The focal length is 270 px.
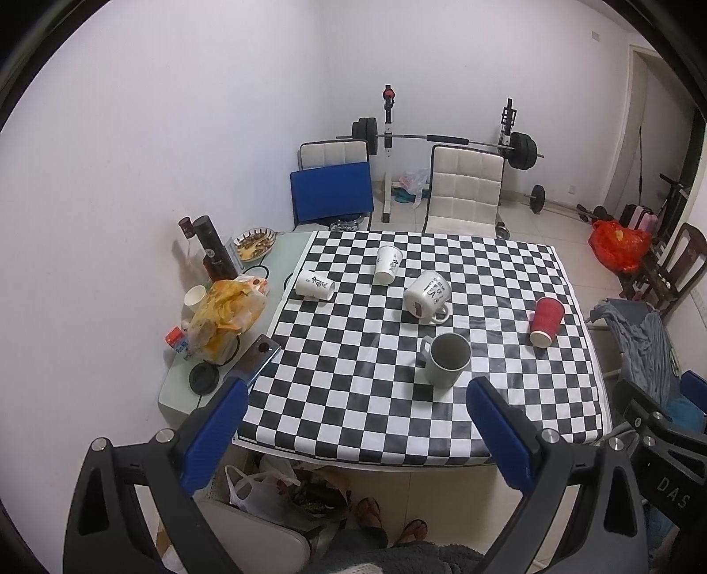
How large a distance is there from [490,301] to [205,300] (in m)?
0.719

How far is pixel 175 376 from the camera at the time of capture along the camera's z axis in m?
0.603

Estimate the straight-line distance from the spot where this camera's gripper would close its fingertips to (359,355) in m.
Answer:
0.499

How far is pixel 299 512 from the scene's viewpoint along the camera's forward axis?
850mm

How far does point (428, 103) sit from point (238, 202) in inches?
76.19

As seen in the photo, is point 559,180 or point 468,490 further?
point 559,180

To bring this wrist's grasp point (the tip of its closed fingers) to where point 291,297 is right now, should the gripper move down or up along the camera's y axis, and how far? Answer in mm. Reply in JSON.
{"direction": "up", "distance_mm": 40}

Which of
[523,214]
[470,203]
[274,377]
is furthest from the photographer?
[523,214]

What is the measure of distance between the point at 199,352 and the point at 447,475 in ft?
3.619

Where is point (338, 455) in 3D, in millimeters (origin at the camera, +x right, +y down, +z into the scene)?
(-36, 311, 480)

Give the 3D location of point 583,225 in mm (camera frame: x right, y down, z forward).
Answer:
(2500, -815, 2141)

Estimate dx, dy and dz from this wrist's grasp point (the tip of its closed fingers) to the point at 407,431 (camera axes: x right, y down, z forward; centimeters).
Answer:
(10.3, 23.1, 36.4)

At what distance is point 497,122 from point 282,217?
211.0cm

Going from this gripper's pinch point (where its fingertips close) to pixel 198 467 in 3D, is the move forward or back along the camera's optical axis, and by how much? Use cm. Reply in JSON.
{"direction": "back", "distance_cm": 6.4}

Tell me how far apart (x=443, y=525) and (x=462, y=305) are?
973 millimetres

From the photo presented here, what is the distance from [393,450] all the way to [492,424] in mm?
458

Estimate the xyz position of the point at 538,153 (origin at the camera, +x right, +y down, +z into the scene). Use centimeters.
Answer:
(181.4, -145.1, 196.4)

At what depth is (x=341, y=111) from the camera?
6.542 ft

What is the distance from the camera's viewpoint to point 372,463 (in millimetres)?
475

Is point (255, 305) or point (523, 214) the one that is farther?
point (523, 214)

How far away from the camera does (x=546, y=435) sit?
0.218ft

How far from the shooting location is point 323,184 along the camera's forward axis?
4.668 ft

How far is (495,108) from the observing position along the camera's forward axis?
1749 mm

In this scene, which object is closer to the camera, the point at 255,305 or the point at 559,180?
the point at 255,305

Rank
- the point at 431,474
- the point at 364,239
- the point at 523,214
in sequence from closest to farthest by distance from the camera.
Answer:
the point at 364,239 < the point at 431,474 < the point at 523,214

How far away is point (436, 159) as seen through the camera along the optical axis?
4.138 feet

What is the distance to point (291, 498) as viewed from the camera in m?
0.862
